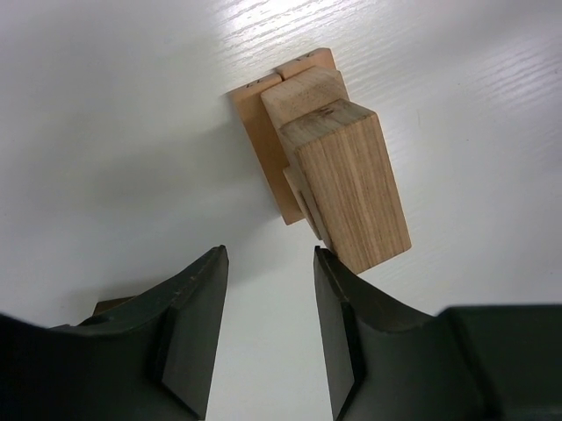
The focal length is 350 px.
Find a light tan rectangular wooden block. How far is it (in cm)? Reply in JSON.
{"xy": [336, 146], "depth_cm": 11.0}
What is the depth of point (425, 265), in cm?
24.4
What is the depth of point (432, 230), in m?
0.231
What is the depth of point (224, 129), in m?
0.170
